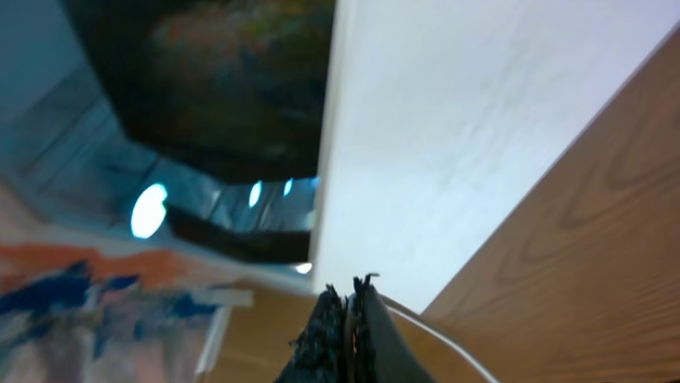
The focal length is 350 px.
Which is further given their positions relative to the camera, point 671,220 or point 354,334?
point 671,220

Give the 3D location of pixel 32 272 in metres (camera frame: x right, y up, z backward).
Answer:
(-0.946, -0.248, -1.068)

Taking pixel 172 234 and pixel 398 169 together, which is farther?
pixel 172 234

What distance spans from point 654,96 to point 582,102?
8.2 cm

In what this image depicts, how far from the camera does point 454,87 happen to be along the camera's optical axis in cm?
48.1

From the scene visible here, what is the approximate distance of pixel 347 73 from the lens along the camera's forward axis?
49.9cm

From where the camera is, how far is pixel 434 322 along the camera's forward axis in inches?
37.75

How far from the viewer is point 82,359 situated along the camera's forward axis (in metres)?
0.947

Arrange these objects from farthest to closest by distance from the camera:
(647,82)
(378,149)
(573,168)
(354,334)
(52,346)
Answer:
1. (52,346)
2. (378,149)
3. (573,168)
4. (647,82)
5. (354,334)

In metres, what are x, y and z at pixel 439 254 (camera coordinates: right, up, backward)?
(0.231, -0.147, -0.818)

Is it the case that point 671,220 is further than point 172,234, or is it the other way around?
point 172,234

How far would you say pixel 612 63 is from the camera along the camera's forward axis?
1.370ft

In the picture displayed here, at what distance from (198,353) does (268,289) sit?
0.262m

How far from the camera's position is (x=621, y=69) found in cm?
42.1

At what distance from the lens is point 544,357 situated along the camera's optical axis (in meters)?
0.483

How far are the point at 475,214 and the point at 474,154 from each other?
0.163 meters

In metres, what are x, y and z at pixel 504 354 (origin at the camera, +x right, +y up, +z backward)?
(0.274, -0.271, -0.583)

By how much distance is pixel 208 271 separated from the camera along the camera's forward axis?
44.70 inches

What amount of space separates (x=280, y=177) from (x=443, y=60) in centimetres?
43.7

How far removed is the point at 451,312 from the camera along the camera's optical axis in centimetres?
85.2

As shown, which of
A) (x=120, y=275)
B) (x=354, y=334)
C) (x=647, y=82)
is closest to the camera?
(x=354, y=334)

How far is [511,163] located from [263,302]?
32.85 inches

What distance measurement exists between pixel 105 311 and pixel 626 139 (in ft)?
4.172
